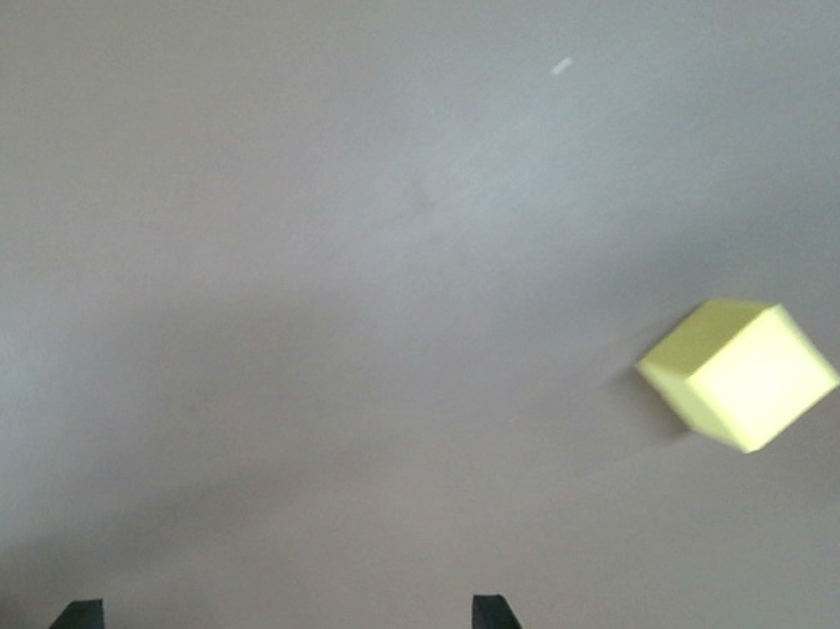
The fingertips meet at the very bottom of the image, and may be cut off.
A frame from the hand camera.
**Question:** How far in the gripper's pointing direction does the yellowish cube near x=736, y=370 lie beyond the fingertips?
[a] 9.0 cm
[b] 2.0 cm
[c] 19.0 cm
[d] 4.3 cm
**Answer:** c

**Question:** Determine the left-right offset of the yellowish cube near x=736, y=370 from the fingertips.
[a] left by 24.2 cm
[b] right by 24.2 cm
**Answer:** b

